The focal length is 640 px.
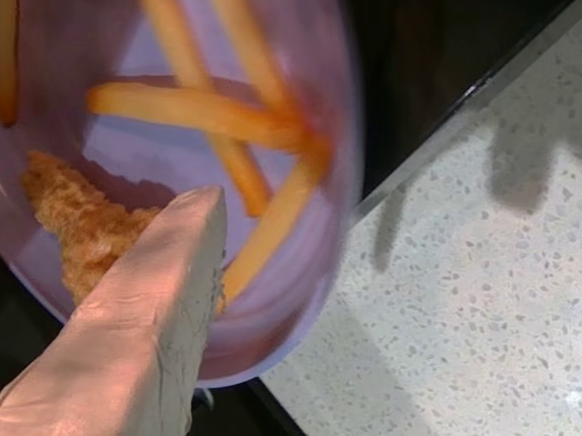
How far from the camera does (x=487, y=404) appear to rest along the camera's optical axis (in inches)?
9.77

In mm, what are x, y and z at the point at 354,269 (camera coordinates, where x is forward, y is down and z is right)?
(268, 22, 27)

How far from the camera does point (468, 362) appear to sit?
0.811ft

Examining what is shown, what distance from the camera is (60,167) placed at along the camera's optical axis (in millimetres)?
237

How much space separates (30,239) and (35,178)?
24mm

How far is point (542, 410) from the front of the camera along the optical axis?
0.23m

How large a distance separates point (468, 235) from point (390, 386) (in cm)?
8.5

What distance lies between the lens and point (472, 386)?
250mm

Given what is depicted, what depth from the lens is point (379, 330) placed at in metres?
0.27

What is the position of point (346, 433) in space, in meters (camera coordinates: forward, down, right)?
(0.303, 0.105, 0.027)

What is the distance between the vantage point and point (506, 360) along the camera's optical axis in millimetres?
236

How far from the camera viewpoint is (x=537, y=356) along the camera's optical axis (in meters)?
0.23

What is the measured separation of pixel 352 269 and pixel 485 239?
0.06 metres

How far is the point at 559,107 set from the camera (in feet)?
0.64

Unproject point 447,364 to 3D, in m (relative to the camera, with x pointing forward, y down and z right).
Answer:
(0.254, 0.060, 0.064)

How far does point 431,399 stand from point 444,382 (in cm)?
1.2

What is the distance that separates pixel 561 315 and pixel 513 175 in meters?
0.05
